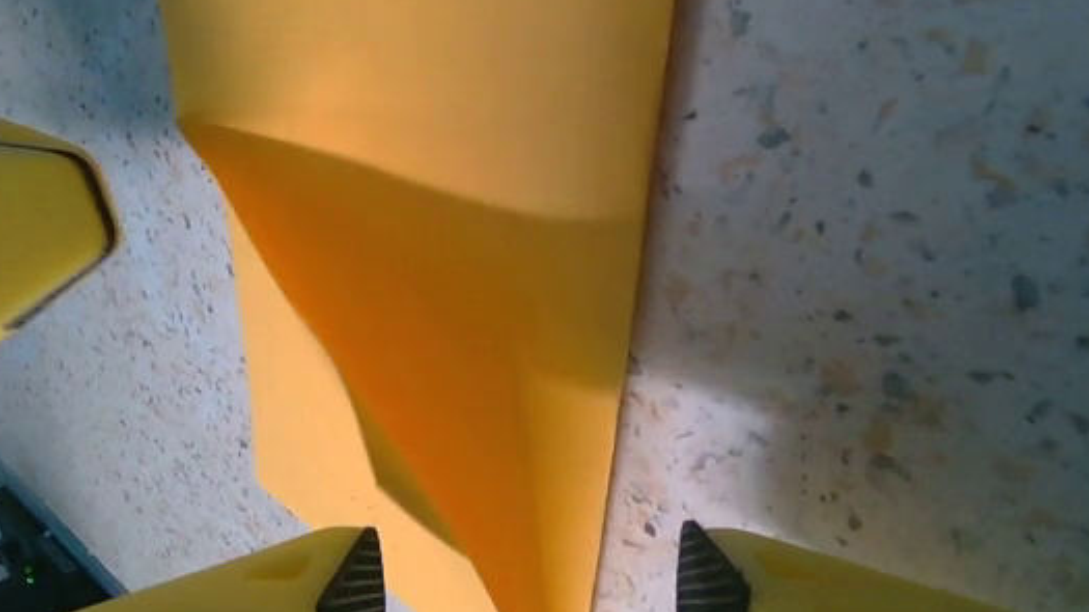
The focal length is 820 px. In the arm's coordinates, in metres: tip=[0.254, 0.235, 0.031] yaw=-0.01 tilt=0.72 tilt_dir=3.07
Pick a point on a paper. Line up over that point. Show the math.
Paper: at (432, 71)
Where the gripper would land: (646, 467)
Gap right in the image ≈ -0.034 m
Gap up in the image ≈ 0.050 m
Image right, in the arm's axes = (cos(yaw), sin(yaw)) = (cos(-0.01), sin(-0.01)) = (1.000, -0.010)
Image up, in the arm's axes = (-sin(yaw), cos(yaw)) = (0.010, 1.000)
Move = gap right * image right + gap up * image up = -0.034 * (1.000, -0.010) + 0.050 * (0.010, 1.000) = (-0.034, 0.050) m
Goal = tip + move = (0.254, 0.235) + (-0.034, 0.050) = (0.220, 0.285) m
Length of the move = sqrt((-0.034)^2 + 0.050^2) = 0.060 m
Lined up before the move (within 0.02 m)? 0.060 >= 0.02, so no
